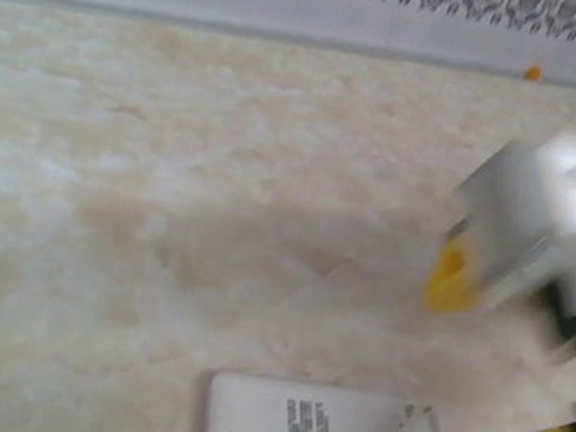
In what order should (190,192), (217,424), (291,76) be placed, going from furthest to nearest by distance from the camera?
1. (291,76)
2. (190,192)
3. (217,424)

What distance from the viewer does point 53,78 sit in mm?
460

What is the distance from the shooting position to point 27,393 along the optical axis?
0.30m

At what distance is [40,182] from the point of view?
391mm

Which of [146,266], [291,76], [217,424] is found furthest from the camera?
[291,76]

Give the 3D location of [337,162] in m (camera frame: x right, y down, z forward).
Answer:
(0.038, -0.040, 0.496)

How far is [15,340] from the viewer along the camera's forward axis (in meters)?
0.32

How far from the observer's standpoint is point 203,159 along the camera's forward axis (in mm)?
450

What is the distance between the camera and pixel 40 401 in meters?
0.30

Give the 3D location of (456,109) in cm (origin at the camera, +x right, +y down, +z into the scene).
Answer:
(16.1, -10.1, 61.8)

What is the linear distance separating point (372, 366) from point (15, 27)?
1.117 ft

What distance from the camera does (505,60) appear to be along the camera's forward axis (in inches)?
29.50

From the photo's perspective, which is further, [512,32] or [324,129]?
[512,32]

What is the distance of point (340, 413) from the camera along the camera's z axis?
0.32m

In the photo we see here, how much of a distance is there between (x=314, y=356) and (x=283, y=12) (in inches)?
14.77

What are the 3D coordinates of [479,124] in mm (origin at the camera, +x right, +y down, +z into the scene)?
(181, -86, 611)

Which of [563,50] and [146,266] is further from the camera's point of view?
[563,50]

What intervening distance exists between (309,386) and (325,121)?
26.2 centimetres

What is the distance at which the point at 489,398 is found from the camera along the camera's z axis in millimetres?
377

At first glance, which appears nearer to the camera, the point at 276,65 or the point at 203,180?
the point at 203,180

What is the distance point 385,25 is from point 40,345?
1.590 feet

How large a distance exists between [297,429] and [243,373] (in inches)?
1.59

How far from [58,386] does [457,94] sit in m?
0.48
